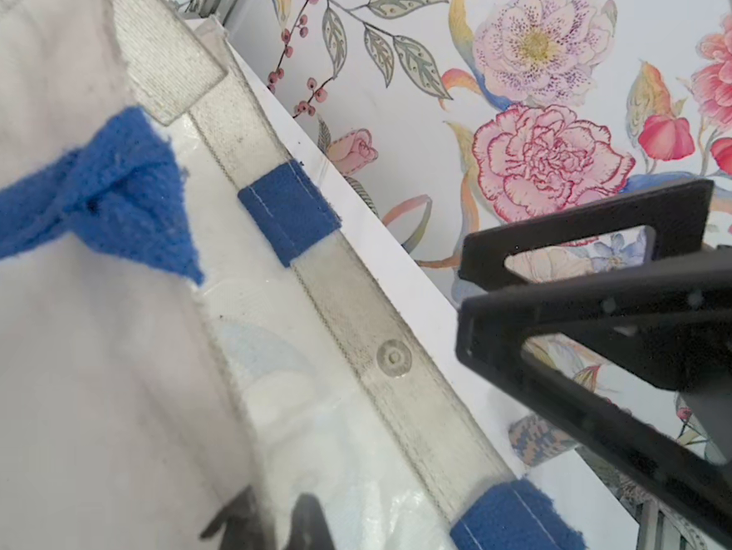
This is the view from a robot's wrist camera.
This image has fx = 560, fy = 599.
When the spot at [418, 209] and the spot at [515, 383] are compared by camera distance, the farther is the spot at [418, 209].
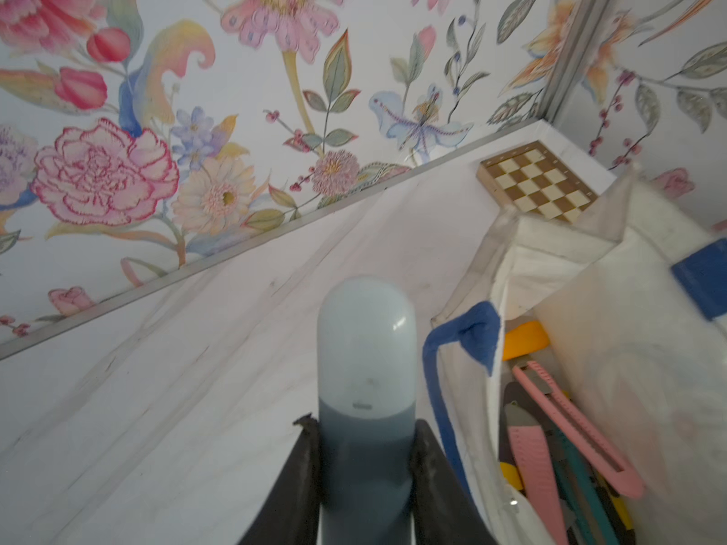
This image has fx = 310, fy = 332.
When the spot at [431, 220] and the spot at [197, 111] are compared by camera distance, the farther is the spot at [431, 220].
